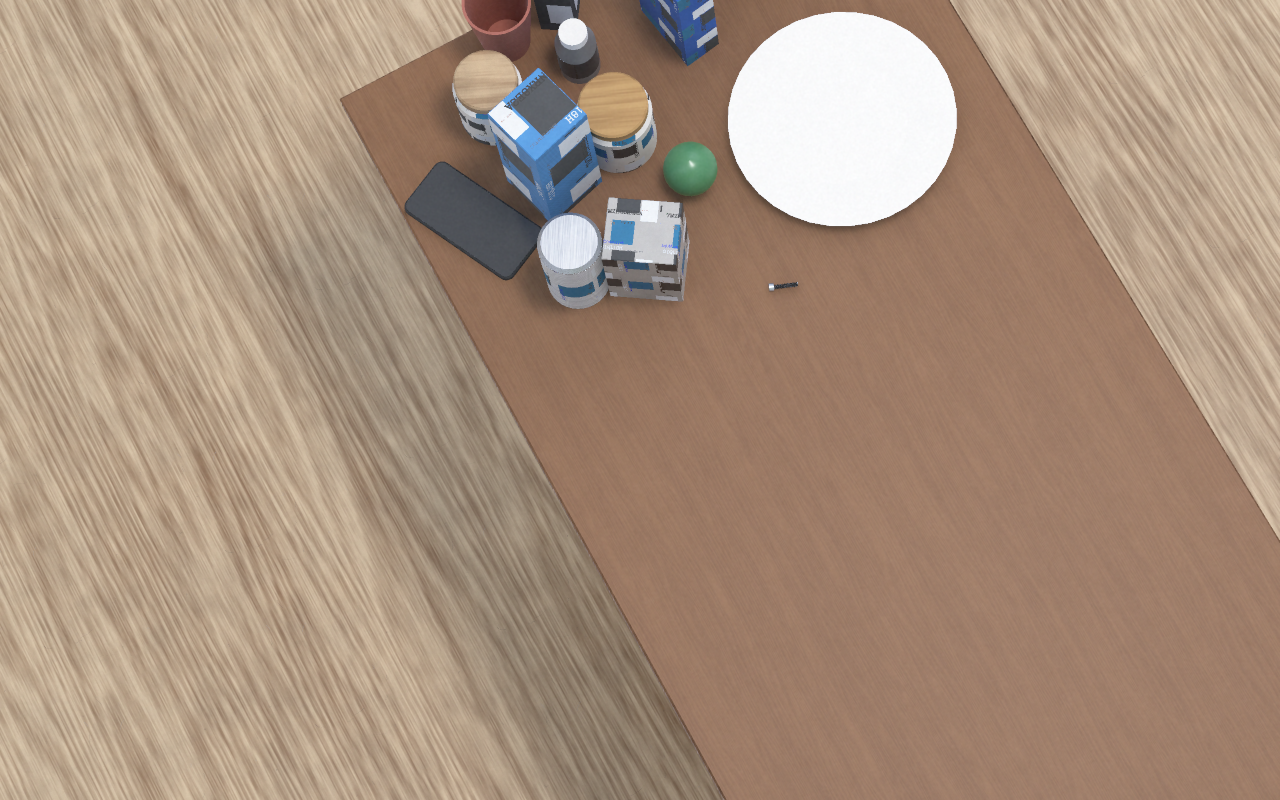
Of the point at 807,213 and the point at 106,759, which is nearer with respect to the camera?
the point at 807,213

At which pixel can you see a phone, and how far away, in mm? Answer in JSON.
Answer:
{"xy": [473, 220], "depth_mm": 3957}

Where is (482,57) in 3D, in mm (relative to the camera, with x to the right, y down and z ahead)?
(-163, -354, 3906)

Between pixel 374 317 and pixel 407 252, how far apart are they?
91mm

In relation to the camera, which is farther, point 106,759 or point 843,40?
point 106,759

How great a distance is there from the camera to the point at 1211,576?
3.801 meters

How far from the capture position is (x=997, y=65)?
4.629 m

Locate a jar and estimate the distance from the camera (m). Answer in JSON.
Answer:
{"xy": [482, 90], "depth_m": 3.896}

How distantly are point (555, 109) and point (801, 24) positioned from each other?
13.48 inches

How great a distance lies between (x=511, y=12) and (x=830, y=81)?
34.6cm

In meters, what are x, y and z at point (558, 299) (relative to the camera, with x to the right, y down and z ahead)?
(-0.084, -0.104, 3.917)

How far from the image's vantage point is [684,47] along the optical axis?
12.949 feet

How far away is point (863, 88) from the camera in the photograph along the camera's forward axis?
3.973m

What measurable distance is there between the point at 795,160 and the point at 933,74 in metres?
0.171

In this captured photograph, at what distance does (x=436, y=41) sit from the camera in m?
4.691

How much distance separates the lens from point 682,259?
12.717 ft

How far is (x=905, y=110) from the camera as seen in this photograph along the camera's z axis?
13.000 feet

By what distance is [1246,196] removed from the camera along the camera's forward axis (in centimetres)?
455.9
